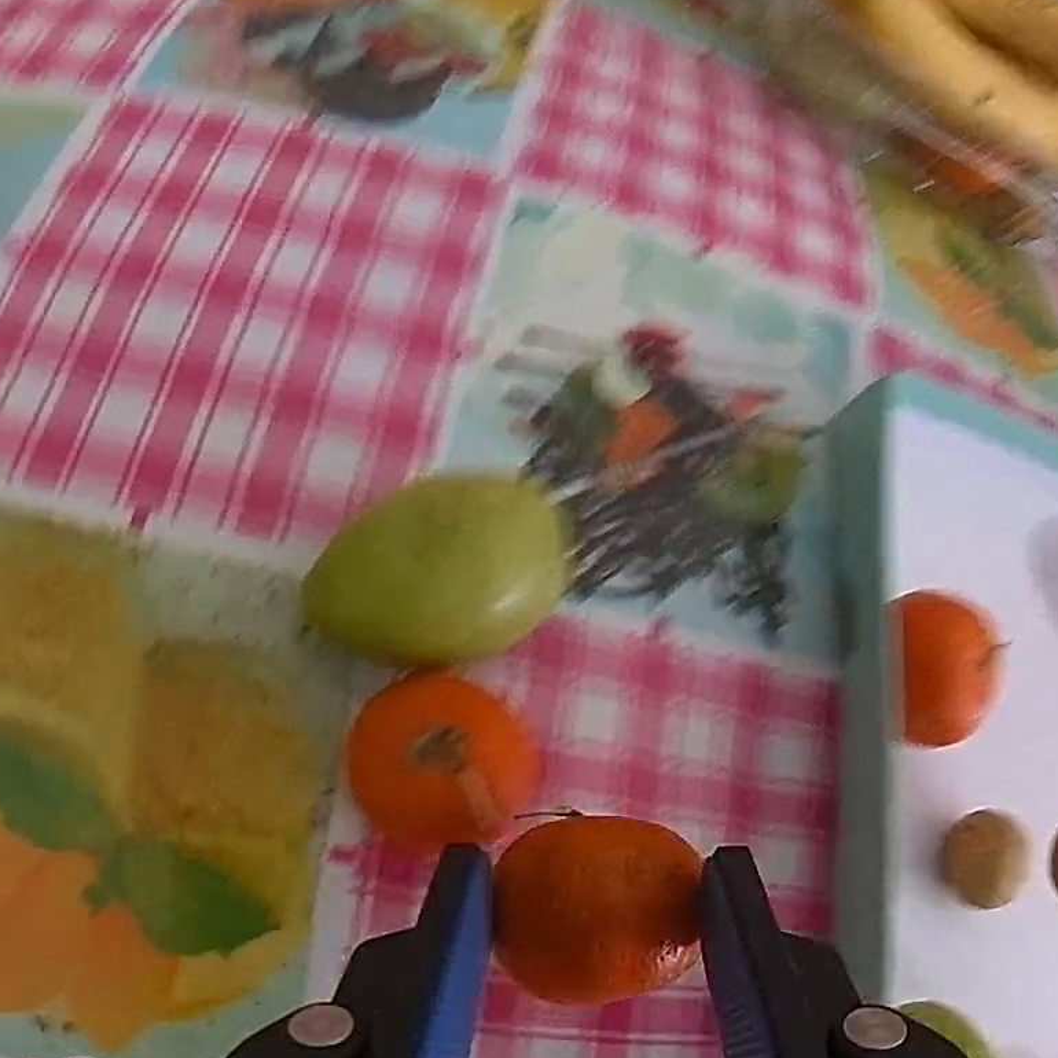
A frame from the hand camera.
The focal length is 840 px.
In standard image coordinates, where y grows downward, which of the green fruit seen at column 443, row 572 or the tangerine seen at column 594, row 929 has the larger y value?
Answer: The tangerine
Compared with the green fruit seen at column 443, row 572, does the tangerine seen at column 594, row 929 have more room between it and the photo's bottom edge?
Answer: No
